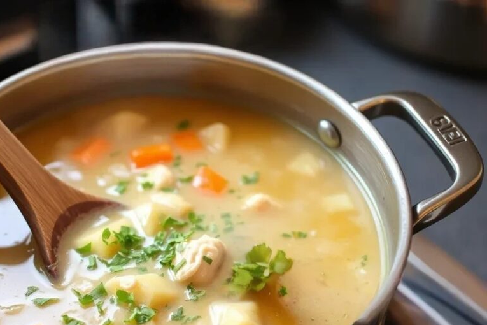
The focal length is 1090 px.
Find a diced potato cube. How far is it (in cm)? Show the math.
Location: (146, 288)
Endpoints: (106, 281), (180, 294)
Size in pixels = sqrt((180 - 106)**2 + (294 - 281)**2) = 75 px
Actual size ~ 3.6 cm
Distance from the camera = focal length * actual size / size in pixels = 1090 * 3.6 / 75 = 52.3 cm
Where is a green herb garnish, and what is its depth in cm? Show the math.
Location: (259, 268)
Endpoints: (232, 283), (285, 253)
Size in pixels = sqrt((285 - 232)**2 + (283 - 253)**2) = 61 px
Actual size ~ 3.0 cm
Distance from the camera = focal length * actual size / size in pixels = 1090 * 3.0 / 61 = 53.6 cm
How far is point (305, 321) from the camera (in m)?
0.513
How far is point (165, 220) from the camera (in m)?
0.557
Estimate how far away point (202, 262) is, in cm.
52.0
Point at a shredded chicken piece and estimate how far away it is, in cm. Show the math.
Location: (199, 260)
Endpoints: (181, 280), (219, 239)
Size in pixels = sqrt((219 - 181)**2 + (280 - 239)**2) = 56 px
Actual size ~ 2.7 cm
Distance from the camera = focal length * actual size / size in pixels = 1090 * 2.7 / 56 = 52.6 cm
